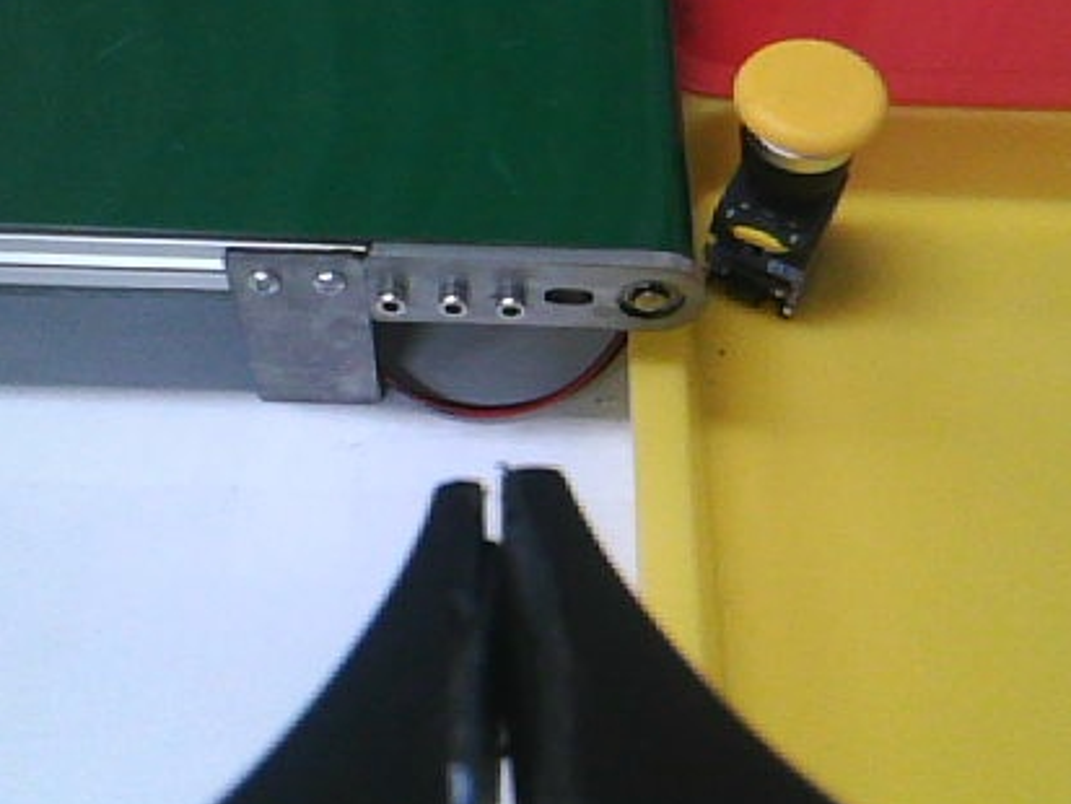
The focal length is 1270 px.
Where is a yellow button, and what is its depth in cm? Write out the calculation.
Location: (810, 94)
Edge pixels: (740, 67), (878, 127)
Apparent span = √((878 − 740)² + (127 − 67)²) = 150 px
Physical span ≈ 3.7 cm
Distance = focal length × physical span / apparent span = 1270 × 3.7 / 150 = 31.3 cm
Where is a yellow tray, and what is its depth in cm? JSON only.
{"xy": [981, 517], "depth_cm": 33.4}
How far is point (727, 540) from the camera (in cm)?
32.9
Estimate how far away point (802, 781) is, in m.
0.069
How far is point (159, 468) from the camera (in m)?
0.339
